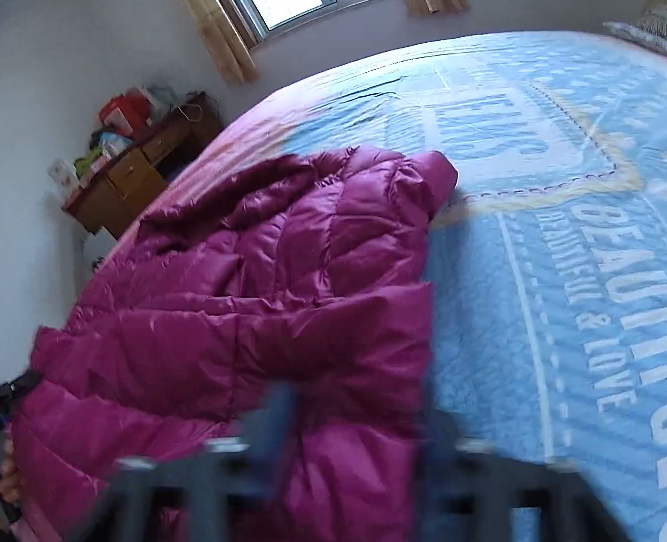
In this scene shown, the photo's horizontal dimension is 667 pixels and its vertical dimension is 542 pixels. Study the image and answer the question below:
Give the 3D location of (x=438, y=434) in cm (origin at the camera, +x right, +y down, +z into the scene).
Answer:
(2.8, 4.4, 7.4)

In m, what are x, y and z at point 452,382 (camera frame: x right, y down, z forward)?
(0.054, 0.050, 0.129)

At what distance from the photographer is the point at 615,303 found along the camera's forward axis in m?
0.114

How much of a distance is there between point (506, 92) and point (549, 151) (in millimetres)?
190

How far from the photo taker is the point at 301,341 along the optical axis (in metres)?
0.130

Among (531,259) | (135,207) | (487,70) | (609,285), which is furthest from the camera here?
(135,207)

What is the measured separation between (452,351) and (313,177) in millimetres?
189

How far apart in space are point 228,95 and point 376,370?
7.679 ft

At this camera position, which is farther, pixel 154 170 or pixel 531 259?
pixel 154 170

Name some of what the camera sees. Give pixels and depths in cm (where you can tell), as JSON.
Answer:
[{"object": "blue printed sheet", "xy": [599, 258], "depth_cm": 13.5}, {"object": "jacket", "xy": [242, 320]}]

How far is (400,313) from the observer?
4.79 inches

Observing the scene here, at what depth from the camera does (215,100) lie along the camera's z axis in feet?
6.353

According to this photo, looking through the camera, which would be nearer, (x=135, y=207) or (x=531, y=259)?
(x=531, y=259)

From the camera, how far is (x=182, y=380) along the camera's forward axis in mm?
145

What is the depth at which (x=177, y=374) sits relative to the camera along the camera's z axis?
146 millimetres

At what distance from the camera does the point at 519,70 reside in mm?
400

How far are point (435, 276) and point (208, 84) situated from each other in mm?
2362

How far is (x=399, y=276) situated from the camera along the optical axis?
0.151 meters
